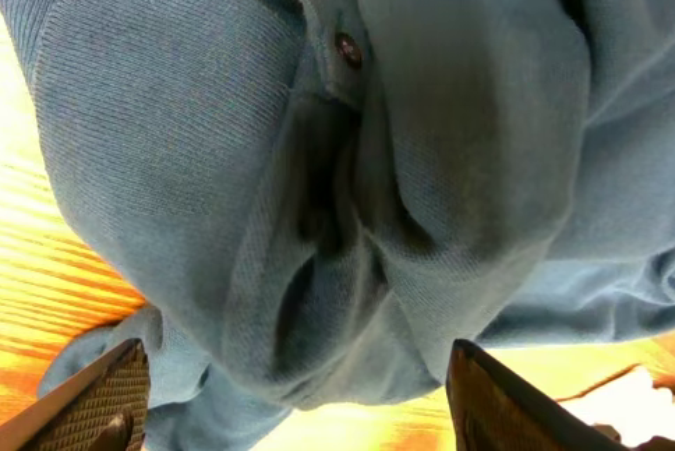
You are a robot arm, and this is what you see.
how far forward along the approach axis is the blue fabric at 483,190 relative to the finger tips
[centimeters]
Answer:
3.5 centimeters
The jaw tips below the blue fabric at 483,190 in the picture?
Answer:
Yes
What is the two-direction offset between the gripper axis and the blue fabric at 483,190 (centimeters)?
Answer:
Right: 4.7 centimeters, up: 2.3 centimeters
